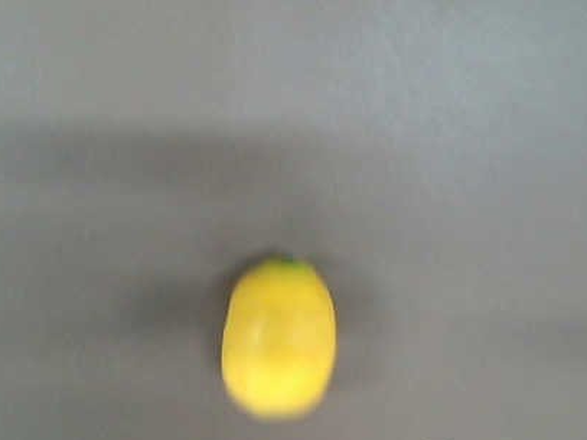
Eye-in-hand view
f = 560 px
1. Can I get the width of the lemon?
about 59mm
2. Give me the depth of the lemon.
about 277mm
3. From end to end, how long is the lemon?
about 87mm
